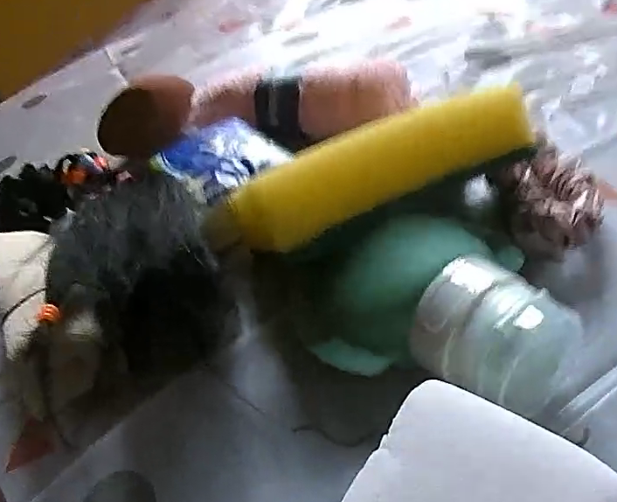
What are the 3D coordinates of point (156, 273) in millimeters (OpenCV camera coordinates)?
(-56, 6, 193)

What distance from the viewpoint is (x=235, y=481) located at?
0.512ft

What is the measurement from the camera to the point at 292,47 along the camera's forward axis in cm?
44.2

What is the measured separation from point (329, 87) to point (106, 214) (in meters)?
0.146

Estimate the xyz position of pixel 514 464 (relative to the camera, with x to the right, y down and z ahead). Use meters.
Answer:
(0.043, 0.045, 0.101)

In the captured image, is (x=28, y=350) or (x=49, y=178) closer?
(x=28, y=350)

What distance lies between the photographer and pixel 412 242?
0.572 ft

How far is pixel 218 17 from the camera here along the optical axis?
1.919 ft

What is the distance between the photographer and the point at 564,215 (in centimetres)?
19.2

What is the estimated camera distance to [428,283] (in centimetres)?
16.3

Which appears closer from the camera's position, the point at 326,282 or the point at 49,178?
the point at 326,282

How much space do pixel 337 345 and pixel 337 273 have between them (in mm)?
25

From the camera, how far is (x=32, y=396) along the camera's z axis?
0.658 feet

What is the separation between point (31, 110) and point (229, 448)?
539mm

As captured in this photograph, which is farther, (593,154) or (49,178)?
(49,178)

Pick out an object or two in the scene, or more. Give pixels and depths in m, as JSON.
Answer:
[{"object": "pink scrunchie", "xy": [554, 203], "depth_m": 0.196}, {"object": "green bottle", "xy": [388, 290], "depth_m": 0.169}, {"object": "yellow sponge", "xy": [379, 172], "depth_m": 0.194}]

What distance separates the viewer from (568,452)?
9.8cm

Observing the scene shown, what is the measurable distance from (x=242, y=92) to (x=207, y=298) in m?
0.163
